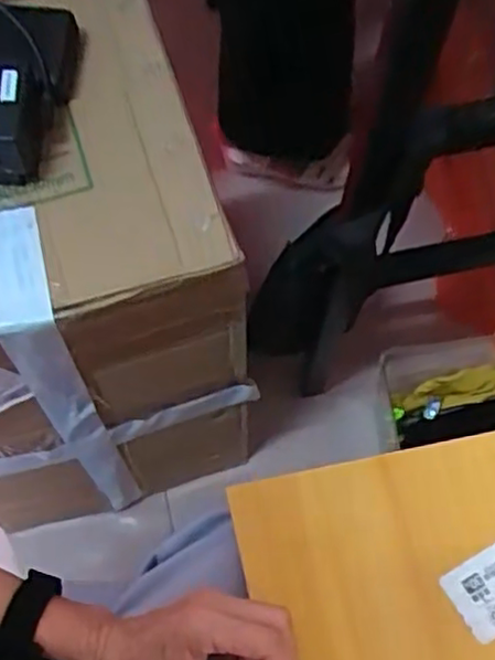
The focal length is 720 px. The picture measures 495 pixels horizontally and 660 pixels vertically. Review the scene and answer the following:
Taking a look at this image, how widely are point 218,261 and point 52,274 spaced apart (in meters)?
0.122

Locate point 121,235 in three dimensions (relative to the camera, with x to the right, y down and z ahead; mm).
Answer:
(-93, -64, 568)

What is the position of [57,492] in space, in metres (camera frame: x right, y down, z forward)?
(-0.229, 0.197, 0.842)

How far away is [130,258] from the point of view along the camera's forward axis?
556 mm

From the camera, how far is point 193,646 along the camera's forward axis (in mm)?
365

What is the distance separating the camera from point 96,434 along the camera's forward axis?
0.736 m

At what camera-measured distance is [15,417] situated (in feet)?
2.136

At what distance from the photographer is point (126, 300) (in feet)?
1.809

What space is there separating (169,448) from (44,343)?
0.315 metres

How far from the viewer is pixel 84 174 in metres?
0.589

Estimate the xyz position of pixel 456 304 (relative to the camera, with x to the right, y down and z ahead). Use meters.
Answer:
(0.308, -0.030, 1.089)

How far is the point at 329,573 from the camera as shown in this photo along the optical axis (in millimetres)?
425

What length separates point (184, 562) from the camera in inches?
18.72

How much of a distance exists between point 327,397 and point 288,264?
11.19 inches

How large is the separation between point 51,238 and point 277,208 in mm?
677

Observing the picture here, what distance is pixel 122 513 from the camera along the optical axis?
3.063 ft

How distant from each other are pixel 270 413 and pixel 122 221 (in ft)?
1.720

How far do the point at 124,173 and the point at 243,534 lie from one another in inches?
11.75
